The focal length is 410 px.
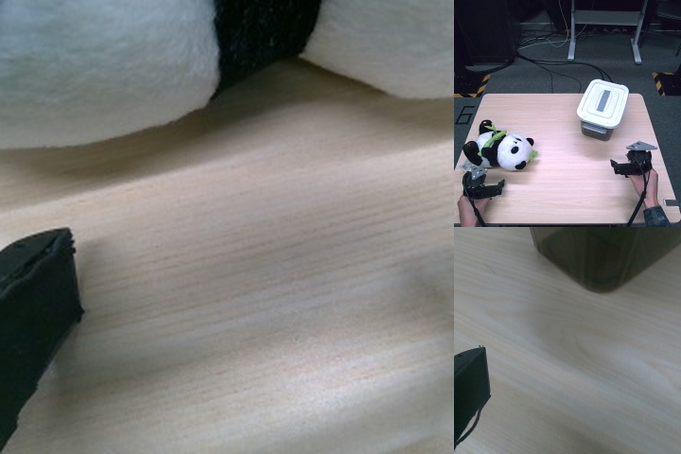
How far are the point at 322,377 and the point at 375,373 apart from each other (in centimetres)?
1.3

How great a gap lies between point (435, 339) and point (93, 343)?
0.084 m

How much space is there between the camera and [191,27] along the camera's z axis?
7.1 cm

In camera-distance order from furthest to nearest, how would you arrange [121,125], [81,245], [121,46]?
[81,245] > [121,125] > [121,46]

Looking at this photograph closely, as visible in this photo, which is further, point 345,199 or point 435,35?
point 345,199

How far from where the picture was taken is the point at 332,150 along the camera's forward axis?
123 mm

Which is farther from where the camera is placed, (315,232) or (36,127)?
(315,232)

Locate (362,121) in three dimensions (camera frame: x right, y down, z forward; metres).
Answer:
(0.042, -0.033, 0.127)

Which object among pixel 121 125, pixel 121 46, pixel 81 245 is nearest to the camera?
pixel 121 46

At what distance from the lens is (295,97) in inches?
5.17

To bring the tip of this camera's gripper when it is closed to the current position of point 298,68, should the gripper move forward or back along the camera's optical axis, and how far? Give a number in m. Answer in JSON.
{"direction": "forward", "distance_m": 0.023}

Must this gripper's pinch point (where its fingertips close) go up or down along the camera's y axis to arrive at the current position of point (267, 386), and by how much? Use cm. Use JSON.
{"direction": "down", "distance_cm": 3.0}

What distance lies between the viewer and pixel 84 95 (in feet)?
0.243

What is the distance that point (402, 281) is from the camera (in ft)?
0.348

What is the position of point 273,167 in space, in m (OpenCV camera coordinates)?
(0.014, -0.017, 0.121)

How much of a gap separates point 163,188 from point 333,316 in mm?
58

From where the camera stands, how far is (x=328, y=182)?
0.118m

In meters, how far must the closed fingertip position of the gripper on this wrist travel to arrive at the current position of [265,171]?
0.025

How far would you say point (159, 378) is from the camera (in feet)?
0.321

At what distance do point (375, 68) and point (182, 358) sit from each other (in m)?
0.086

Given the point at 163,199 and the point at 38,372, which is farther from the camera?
the point at 163,199

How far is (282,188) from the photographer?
118 mm

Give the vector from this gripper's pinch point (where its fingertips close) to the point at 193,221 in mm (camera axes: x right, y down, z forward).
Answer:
(-20, -9, 0)

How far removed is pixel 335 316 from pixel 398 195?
0.040 metres

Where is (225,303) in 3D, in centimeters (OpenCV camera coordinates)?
(0.0, 1.9, 10.5)

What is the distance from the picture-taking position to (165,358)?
0.326 ft

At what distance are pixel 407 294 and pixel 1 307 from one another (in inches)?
3.60
